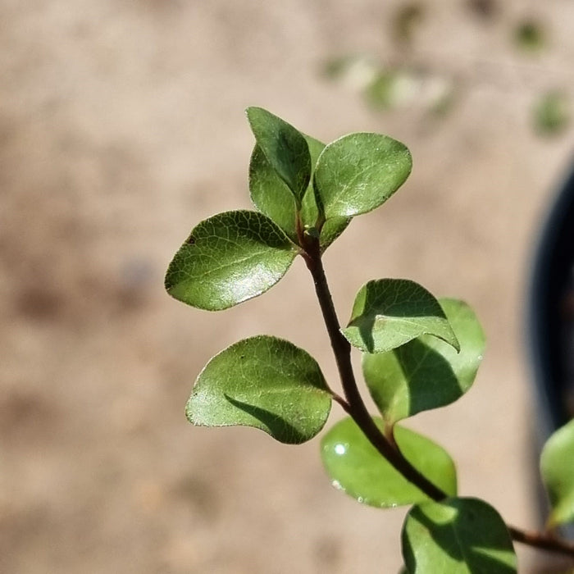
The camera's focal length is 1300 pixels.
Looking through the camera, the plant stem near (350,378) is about 18 centimetres away.
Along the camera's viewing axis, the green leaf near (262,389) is 18 centimetres out.
